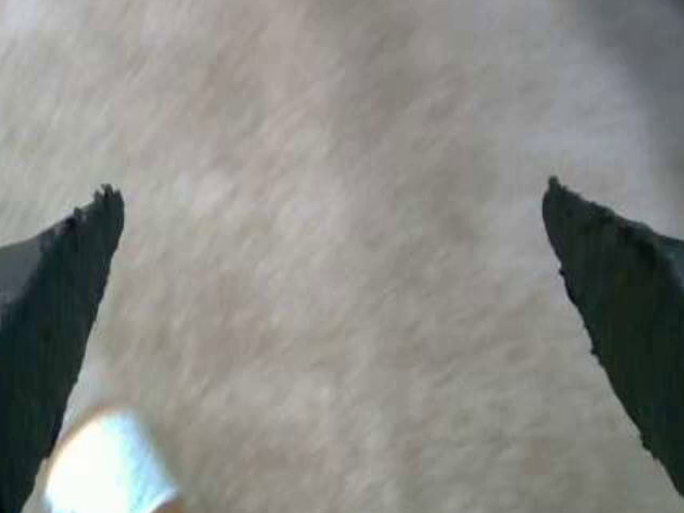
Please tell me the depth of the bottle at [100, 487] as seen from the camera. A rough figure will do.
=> 10 in.
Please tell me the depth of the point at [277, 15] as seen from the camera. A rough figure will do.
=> 21 in.
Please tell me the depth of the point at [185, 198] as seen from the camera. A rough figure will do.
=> 16 in.
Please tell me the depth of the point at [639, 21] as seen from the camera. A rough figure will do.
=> 25 in.
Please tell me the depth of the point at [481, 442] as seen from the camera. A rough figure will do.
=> 14 in.
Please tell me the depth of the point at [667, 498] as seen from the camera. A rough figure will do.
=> 14 in.
